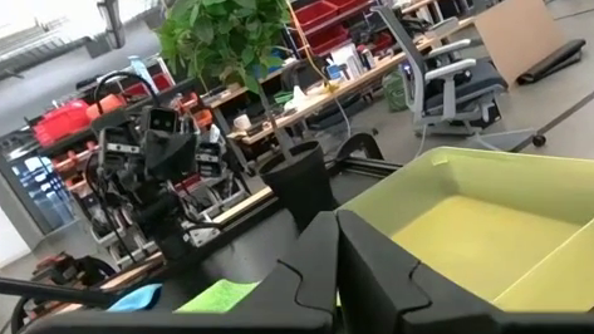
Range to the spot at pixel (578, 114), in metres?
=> 2.596m
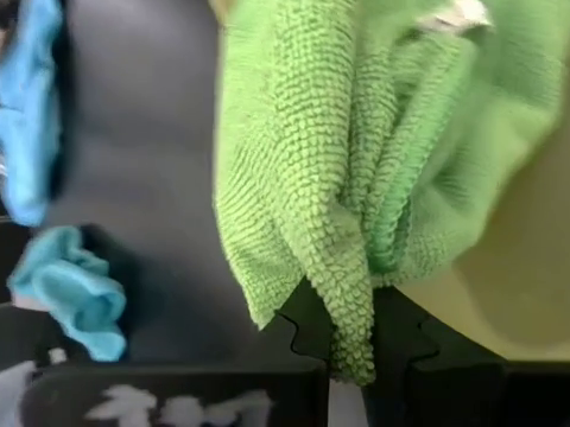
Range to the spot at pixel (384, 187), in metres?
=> 0.098m
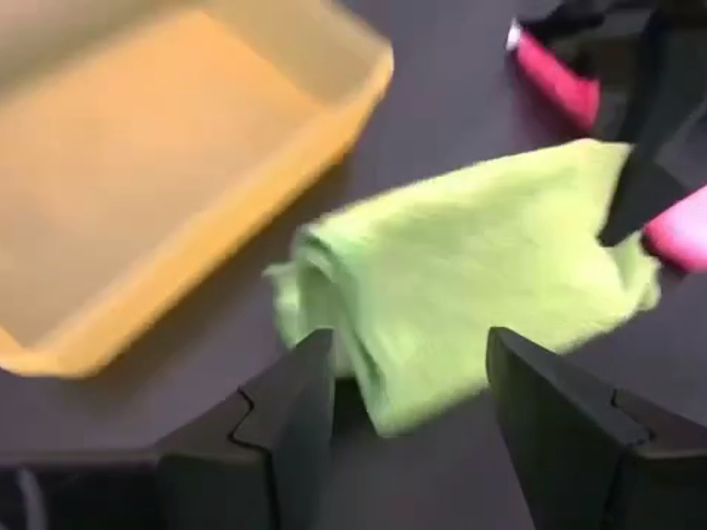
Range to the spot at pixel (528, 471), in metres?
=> 0.083m
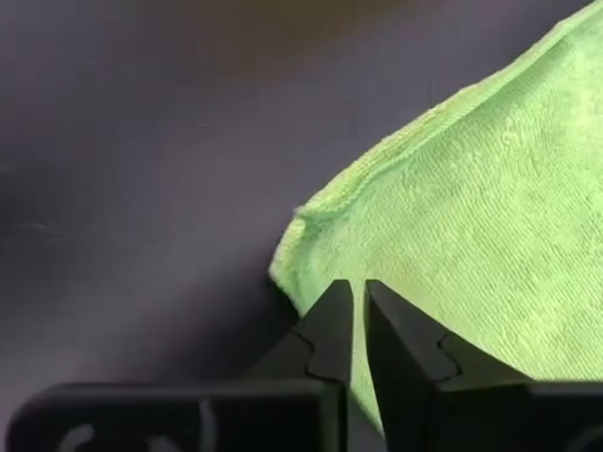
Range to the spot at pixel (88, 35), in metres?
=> 0.171m
